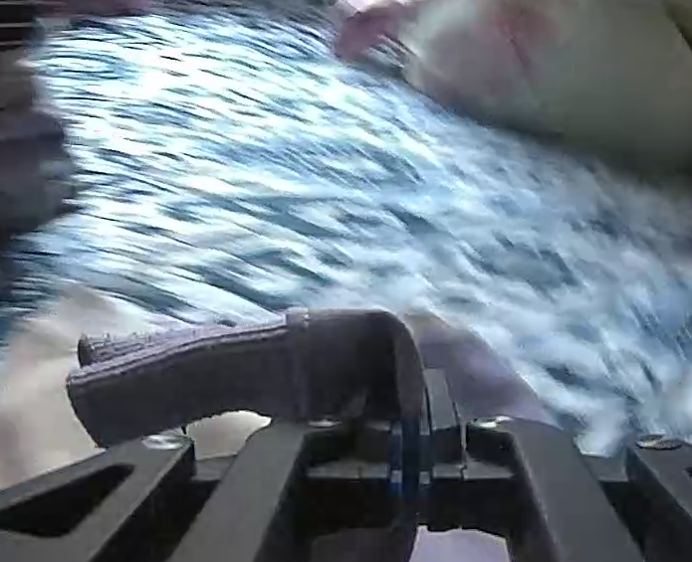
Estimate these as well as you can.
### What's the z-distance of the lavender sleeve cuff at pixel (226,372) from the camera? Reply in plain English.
The depth is 15.2 cm.

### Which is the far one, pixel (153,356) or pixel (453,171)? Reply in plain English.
Pixel (453,171), by depth.

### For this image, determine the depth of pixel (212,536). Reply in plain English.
Estimated at 7.6 cm.

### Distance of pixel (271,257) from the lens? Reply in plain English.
It's about 51.0 cm away.

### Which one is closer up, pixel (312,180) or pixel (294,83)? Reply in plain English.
The closer one is pixel (312,180).

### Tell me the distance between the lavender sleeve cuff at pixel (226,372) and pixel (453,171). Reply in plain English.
Just about 66.1 cm.

